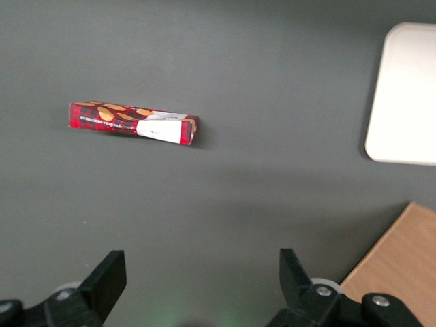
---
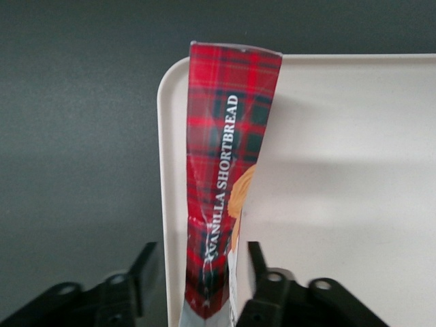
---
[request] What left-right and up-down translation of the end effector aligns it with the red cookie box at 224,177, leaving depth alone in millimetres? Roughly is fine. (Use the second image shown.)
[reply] The move is 14 mm to the right and 55 mm up.
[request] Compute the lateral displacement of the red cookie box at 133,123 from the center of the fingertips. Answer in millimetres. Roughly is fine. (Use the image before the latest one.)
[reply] About 132 mm to the left.
